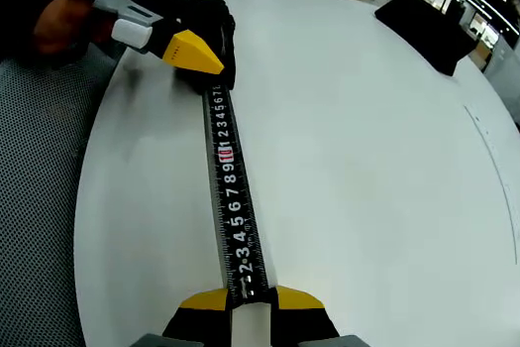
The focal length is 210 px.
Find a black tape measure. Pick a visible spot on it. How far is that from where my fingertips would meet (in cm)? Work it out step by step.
Where the fingertips would meet: at (259, 278), depth ≈ 12.5 cm
Black tape measure: at (235, 221), depth ≈ 12.2 cm
Forward = object depth - fingertip depth = 12.2 - 12.5 = -0.3 cm
Right of the fingertips ≈ -1.4 cm
Down from the fingertips ≈ -3.9 cm
Total distance = √(forward² + right² + down²) = √((-0.3)² + (-1.4)² + (-3.9)²) = 4.2 cm
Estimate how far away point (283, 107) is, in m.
0.178
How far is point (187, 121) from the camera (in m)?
0.174
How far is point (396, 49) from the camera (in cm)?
23.3
